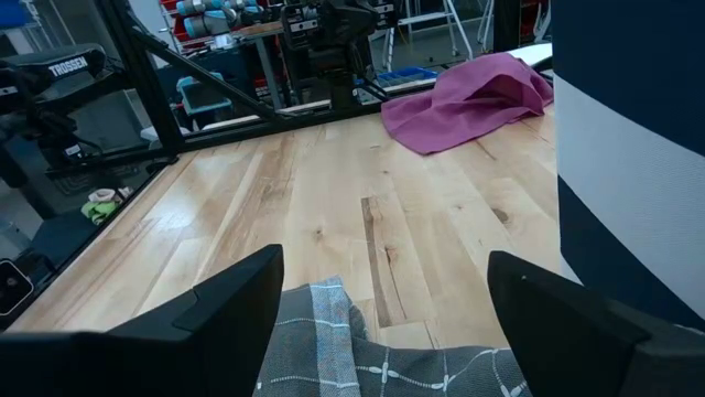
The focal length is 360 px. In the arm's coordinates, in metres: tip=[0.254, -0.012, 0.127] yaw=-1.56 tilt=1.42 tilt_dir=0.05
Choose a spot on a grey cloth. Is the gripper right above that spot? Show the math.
Grey cloth: pixel (324, 362)
Spot straight below the gripper: below the picture
Error right in the picture ~ -0.048 m
Error up in the picture ~ 0.039 m
Picture right, in the arm's axes = (cos(yaw), sin(yaw)) = (cos(-1.56), sin(-1.56)) = (0.011, -1.000)
Picture up, in the arm's axes = (-sin(yaw), cos(yaw)) = (1.000, 0.011)
Move = error right * picture right + error up * picture up = -0.048 * (0.011, -1.000) + 0.039 * (1.000, 0.011) = (0.038, 0.048) m
Target = tip + move = (0.254, -0.012) + (0.038, 0.048) = (0.292, 0.036) m
Length of the move = sqrt(0.038**2 + 0.048**2) = 0.061 m
Lined up (within 0.02 m)? 0.061 >= 0.02, so no
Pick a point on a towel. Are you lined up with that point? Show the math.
Towel: pixel (490, 92)
Spot straight below the gripper: below the picture
Error right in the picture ~ 0.162 m
Error up in the picture ~ 0.410 m
Picture right, in the arm's axes = (cos(yaw), sin(yaw)) = (cos(-1.56), sin(-1.56)) = (0.011, -1.000)
Picture up, in the arm's axes = (-sin(yaw), cos(yaw)) = (1.000, 0.011)
Move = error right * picture right + error up * picture up = 0.162 * (0.011, -1.000) + 0.410 * (1.000, 0.011) = (0.412, -0.157) m
Target = tip + move = (0.254, -0.012) + (0.412, -0.157) = (0.666, -0.169) m
Length of the move = sqrt(0.412**2 + (-0.157)**2) = 0.441 m
Lined up (within 0.02 m)? 0.441 >= 0.02, so no
